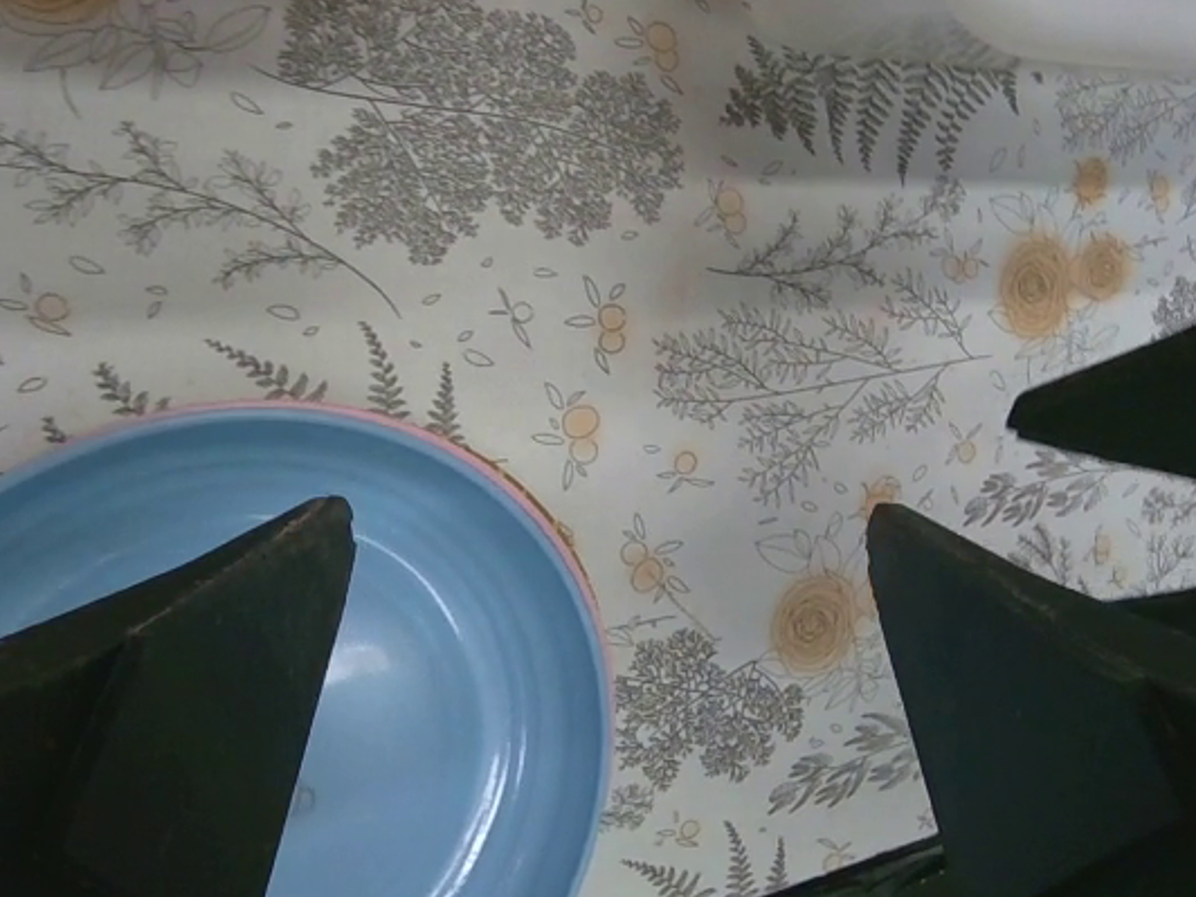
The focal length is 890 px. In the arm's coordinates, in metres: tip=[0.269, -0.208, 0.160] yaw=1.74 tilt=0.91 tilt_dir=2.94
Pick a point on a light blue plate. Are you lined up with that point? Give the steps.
Light blue plate: pixel (457, 763)
Spot straight below the gripper: (455, 466)
Gap right in the image ~ 0.006 m
Gap up in the image ~ -0.091 m
Image right, in the arm's axes = (cos(yaw), sin(yaw)) = (cos(1.74), sin(1.74)) = (-0.168, 0.986)
Image up, in the arm's axes = (-sin(yaw), cos(yaw)) = (-0.986, -0.168)
Move = gap right * image right + gap up * image up = 0.006 * (-0.168, 0.986) + (-0.091) * (-0.986, -0.168) = (0.089, 0.021) m
Target = tip + move = (0.269, -0.208) + (0.089, 0.021) = (0.358, -0.187) m
Length of the move = sqrt(0.089**2 + 0.021**2) = 0.091 m
Lined up (within 0.02 m)? 0.091 >= 0.02, so no
